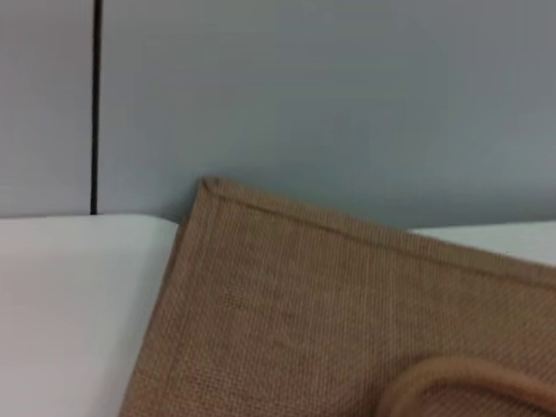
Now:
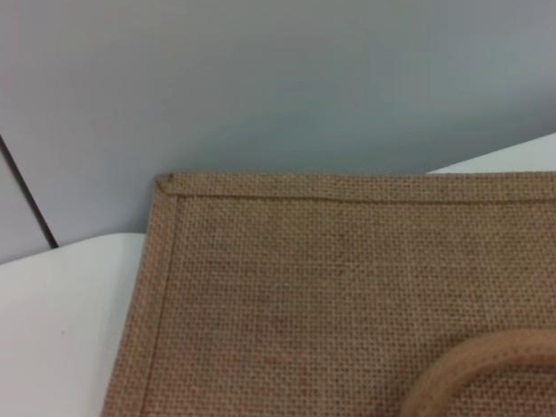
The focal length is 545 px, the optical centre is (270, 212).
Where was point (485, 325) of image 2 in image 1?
[441, 353]
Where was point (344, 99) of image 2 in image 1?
[367, 158]
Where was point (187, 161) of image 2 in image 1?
[232, 172]
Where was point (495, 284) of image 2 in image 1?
[452, 326]
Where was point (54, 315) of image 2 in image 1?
[94, 269]
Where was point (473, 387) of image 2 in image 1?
[428, 394]
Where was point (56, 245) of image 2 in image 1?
[96, 212]
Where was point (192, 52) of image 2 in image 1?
[275, 92]
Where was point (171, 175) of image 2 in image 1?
[217, 179]
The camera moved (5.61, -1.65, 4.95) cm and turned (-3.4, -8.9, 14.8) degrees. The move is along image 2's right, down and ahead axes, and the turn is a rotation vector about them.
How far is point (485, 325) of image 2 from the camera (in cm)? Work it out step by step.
Same point in image 1: (441, 353)
Lens distortion: small
With the camera's turn undone = (441, 353) rotated by (3.4, 8.9, -14.8) degrees = (565, 266)
Shift in x = 565 − 485 = 80 px
Pixels from centre = 565 − 270 = 295 px
Depth = (focal length × move right − pixels from centre × move ahead) ÷ shift = (545 × 5.61 − 295 × 4.95) ÷ 80 = (3057.45 − 1460.25) ÷ 80 = 1597.2 ÷ 80 = 20.0 cm
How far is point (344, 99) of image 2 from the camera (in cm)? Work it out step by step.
Same point in image 1: (367, 158)
Lens distortion: small
With the camera's turn undone = (367, 158) rotated by (3.4, 8.9, -14.8) degrees = (435, 87)
Shift in x = 435 − 344 = 91 px
Pixels from centre = 435 − 270 = 165 px
Depth = (focal length × move right − pixels from centre × move ahead) ÷ shift = (545 × 5.61 − 165 × 4.95) ÷ 91 = (3057.45 − 816.75) ÷ 91 = 2240.7 ÷ 91 = 24.6 cm
